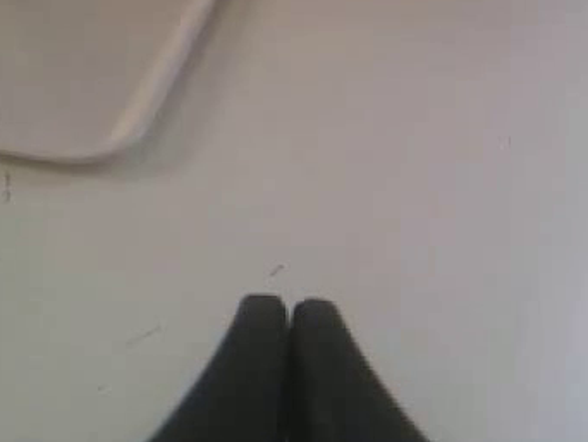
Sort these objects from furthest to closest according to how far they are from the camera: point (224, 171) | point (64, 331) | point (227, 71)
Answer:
point (227, 71) → point (224, 171) → point (64, 331)

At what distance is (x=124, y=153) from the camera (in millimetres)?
406

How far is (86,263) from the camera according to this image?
1.150ft

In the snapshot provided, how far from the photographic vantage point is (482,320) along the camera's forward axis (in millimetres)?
340

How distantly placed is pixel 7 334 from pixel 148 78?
181 millimetres

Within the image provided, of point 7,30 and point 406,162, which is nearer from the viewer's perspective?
point 406,162

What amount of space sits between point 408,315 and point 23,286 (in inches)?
5.97

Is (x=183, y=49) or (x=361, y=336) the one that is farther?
(x=183, y=49)

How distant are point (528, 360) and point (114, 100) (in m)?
0.241

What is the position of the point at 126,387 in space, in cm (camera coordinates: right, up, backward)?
(-5.9, -5.8, -30.7)

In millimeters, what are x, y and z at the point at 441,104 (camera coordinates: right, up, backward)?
(79, 63, -453)

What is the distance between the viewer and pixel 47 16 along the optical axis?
50.0 cm

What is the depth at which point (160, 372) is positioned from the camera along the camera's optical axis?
0.312 m

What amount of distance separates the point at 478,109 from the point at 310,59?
100mm

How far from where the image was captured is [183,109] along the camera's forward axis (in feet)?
1.433

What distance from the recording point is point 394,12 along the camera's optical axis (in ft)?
1.738

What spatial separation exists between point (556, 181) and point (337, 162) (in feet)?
0.344

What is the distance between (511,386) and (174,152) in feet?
0.619

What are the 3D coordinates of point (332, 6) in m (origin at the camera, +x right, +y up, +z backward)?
(0.025, 0.138, -0.533)

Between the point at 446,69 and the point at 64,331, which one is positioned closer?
the point at 64,331

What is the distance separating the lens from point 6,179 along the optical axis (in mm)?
387

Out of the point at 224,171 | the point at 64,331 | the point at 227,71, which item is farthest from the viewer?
the point at 227,71

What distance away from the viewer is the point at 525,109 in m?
0.454
